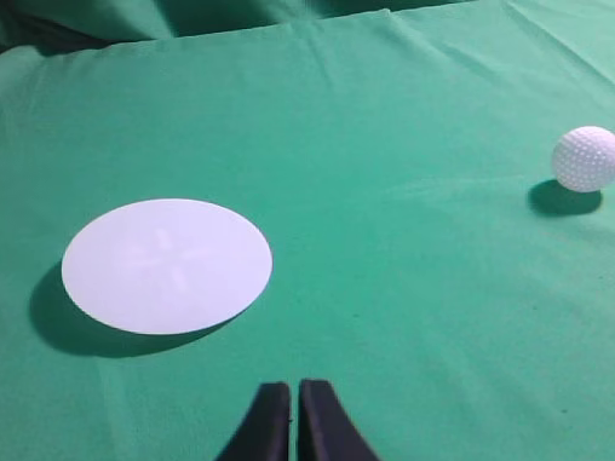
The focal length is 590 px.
**If you counted objects on each side of the photo's vertical midline, which side's count, left or right, would leave out the dimpled ball?**
Left.

**To separate the dimpled ball from the gripper, is it good advice to move the dimpled ball toward the camera image's left?**
No.

